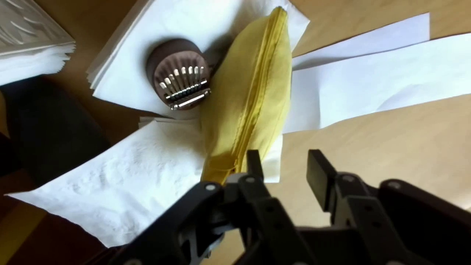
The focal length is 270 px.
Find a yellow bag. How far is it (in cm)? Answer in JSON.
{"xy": [246, 92], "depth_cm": 23.6}
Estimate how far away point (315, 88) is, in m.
0.322
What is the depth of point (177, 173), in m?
0.306
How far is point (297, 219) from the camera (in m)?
0.408
